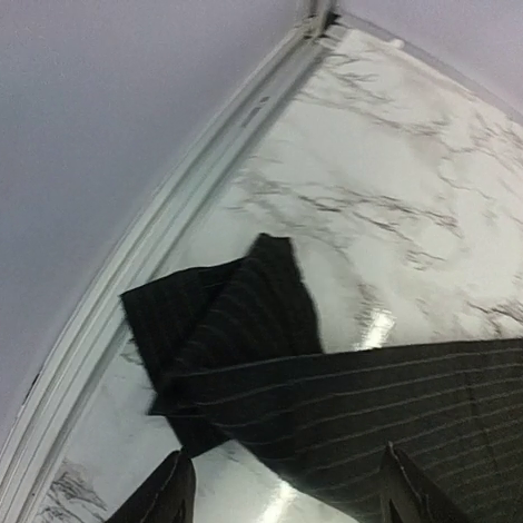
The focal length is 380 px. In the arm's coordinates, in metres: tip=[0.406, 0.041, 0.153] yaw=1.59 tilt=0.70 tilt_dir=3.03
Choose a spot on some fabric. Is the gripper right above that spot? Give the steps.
Fabric: at (517, 425)
Spot straight below the gripper: (267, 420)
Offset right in the image ≈ 0.188 m
Offset up in the image ≈ -0.025 m
Image right, in the arm's axes = (cos(yaw), sin(yaw)) = (cos(1.59), sin(1.59)) = (-0.019, 1.000)
Image up, in the arm's axes = (-sin(yaw), cos(yaw)) = (-1.000, -0.019)
Move = offset right * image right + offset up * image up = 0.188 * (-0.019, 1.000) + (-0.025) * (-1.000, -0.019) = (0.021, 0.188) m
New position = tip + move = (0.406, 0.041) + (0.021, 0.188) = (0.427, 0.229) m
Length of the move = sqrt(0.021^2 + 0.188^2) = 0.189 m
Lined up (within 0.02 m)? 0.189 >= 0.02, so no
